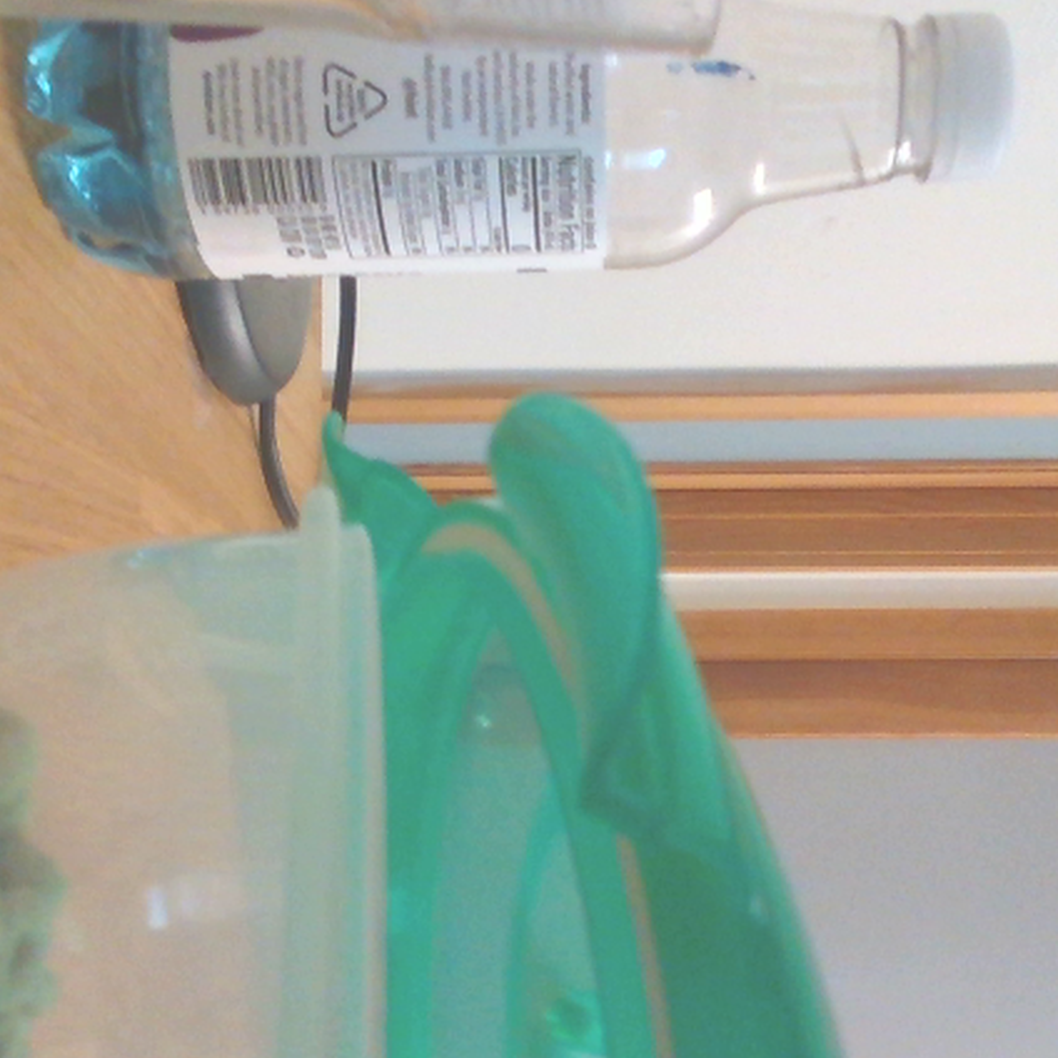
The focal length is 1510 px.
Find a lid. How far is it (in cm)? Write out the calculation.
Pixel: (971, 41)
Endpoints: (968, 179), (971, 14)
Size in the image = √((971 − 968)² + (179 − 14)²) = 165 px
Actual size ≈ 3.4 cm
Distance from the camera = focal length × actual size ÷ size in the image = 1510 × 3.4 ÷ 165 = 31.1 cm
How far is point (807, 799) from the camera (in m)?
2.369
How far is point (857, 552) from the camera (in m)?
2.086
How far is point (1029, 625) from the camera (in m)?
2.373
